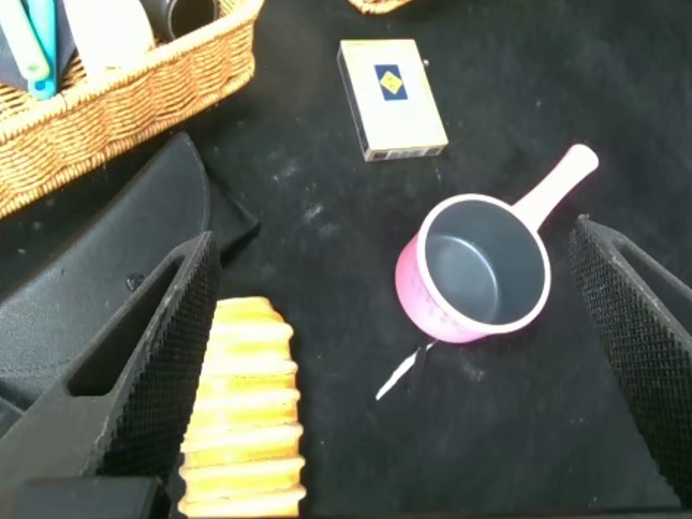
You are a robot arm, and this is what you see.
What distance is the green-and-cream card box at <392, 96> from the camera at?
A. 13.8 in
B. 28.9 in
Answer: A
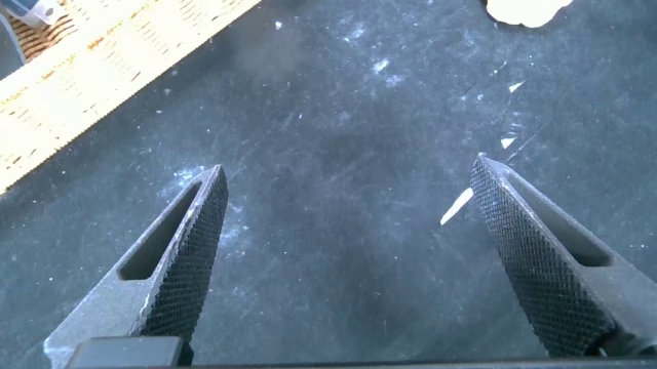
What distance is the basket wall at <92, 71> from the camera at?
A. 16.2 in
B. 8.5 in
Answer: B
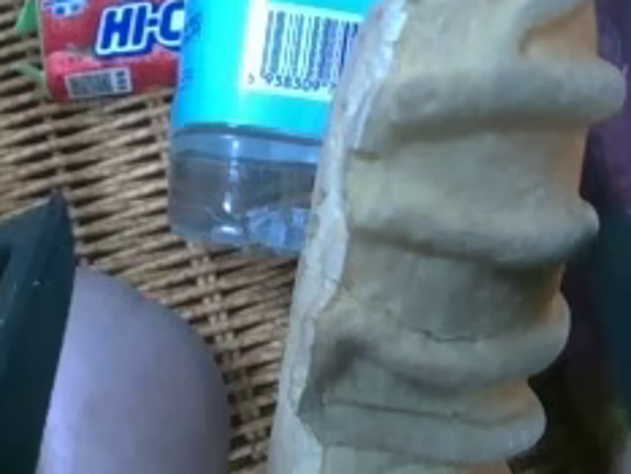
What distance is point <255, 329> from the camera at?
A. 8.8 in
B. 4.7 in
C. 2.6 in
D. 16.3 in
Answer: A
